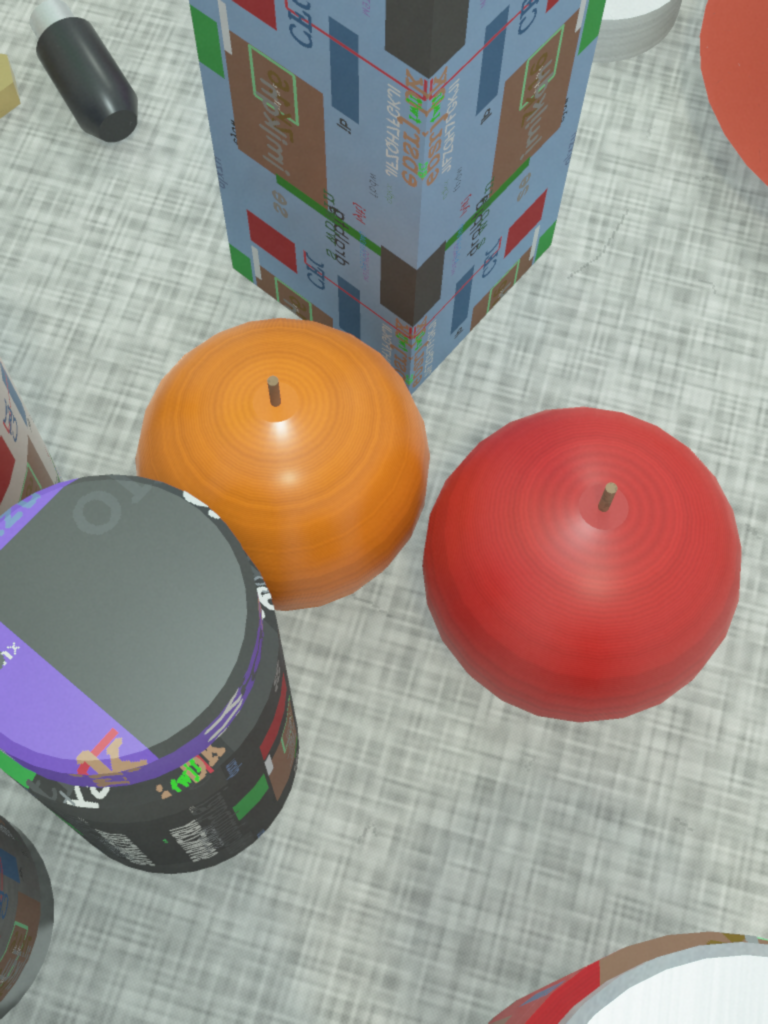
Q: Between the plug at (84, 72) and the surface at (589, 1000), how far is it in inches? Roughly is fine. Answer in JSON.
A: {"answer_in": 12}
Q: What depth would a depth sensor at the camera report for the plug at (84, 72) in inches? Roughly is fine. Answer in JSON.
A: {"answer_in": 16}
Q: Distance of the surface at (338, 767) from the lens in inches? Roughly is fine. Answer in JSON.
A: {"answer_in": 13}
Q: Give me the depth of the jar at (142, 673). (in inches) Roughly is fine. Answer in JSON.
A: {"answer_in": 9}
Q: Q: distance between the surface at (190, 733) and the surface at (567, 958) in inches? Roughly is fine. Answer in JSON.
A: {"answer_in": 5}
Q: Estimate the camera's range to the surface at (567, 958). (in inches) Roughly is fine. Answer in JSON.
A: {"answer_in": 13}
